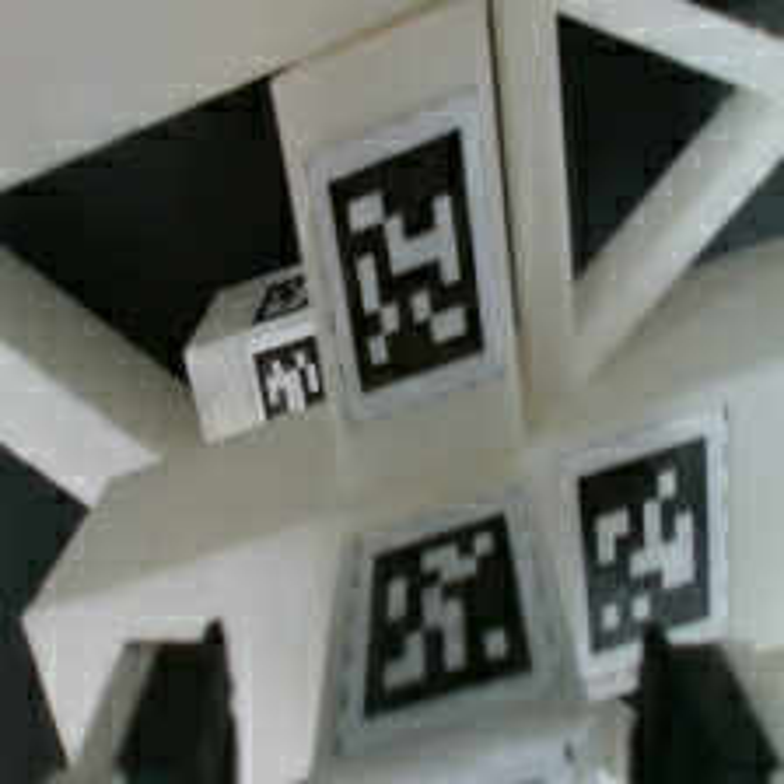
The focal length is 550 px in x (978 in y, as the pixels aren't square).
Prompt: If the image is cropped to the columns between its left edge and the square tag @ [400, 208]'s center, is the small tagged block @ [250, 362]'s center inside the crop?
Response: yes

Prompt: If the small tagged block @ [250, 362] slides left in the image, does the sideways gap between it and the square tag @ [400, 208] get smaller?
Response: no

